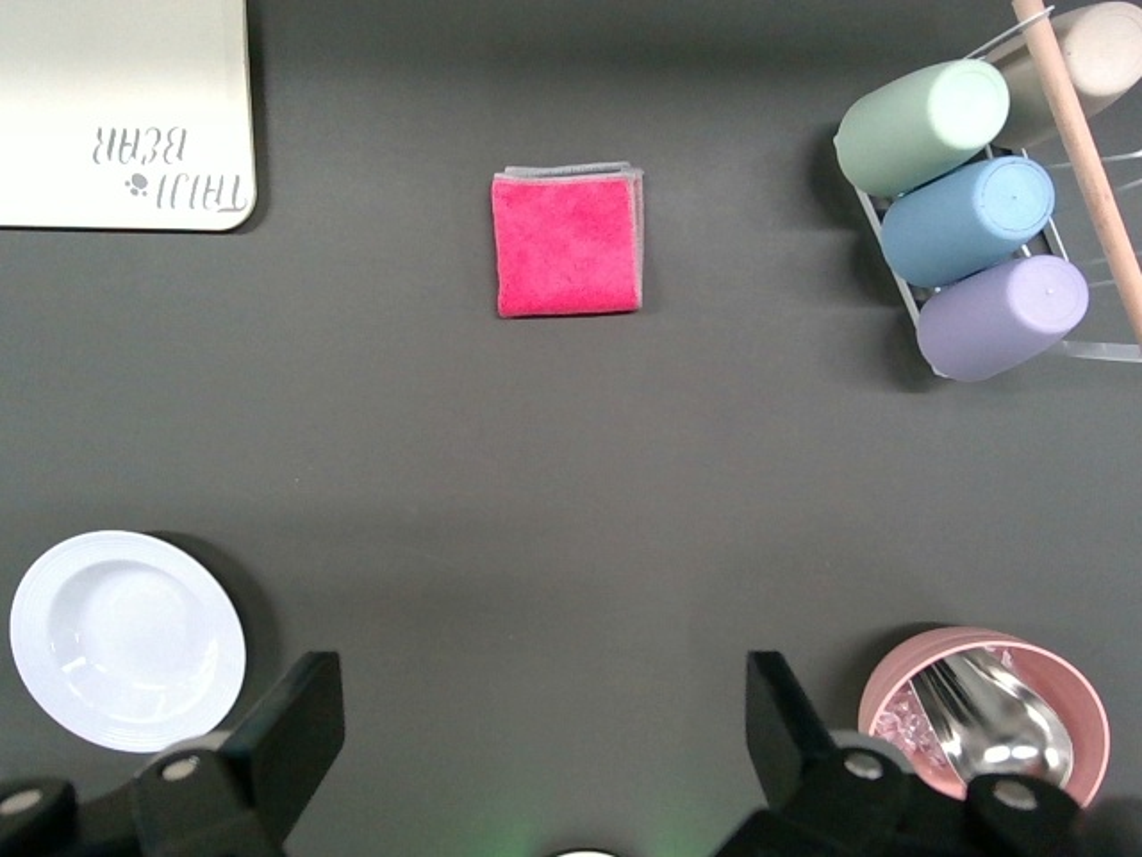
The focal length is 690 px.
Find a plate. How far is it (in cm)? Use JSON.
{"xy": [129, 643], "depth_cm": 65.9}
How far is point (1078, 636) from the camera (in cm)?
63.1
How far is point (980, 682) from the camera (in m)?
0.59
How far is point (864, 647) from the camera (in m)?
0.64
